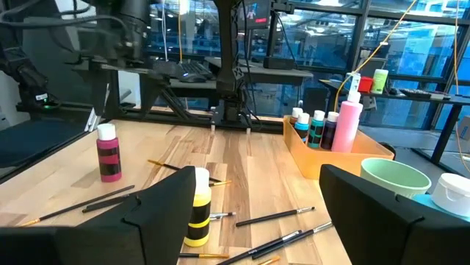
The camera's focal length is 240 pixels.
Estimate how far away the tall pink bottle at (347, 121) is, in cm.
56.4
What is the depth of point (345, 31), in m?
3.407
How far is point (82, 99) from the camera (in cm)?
79.4
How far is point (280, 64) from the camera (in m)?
1.365
